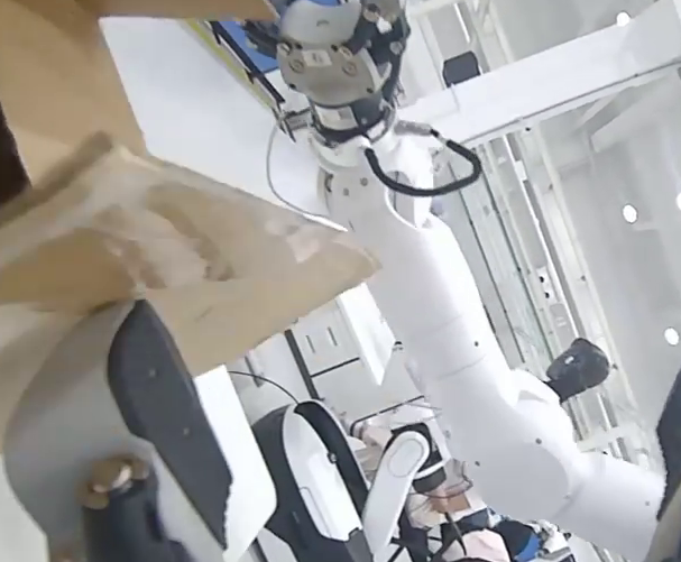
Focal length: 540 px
Is point <259, 49> more than 0.15 metres from where the picture was taken? (Y/N)
Y
how far is point <109, 482> from point <259, 49> in real life
Roughly is fine.
roughly 0.4 metres
How far into the scene is point <564, 141>, counting from the camera? Roughly is fine.
roughly 5.5 metres
